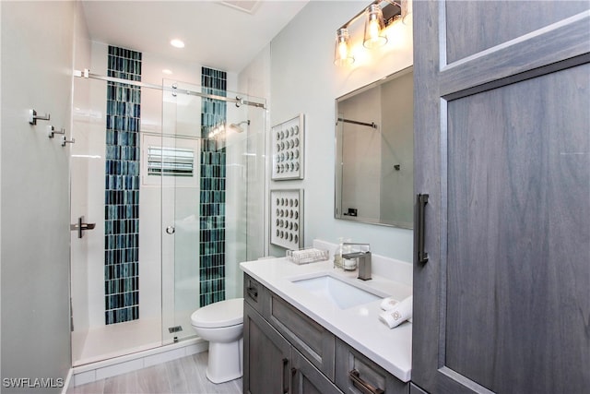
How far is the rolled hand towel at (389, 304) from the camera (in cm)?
99.6
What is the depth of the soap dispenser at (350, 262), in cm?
150.6
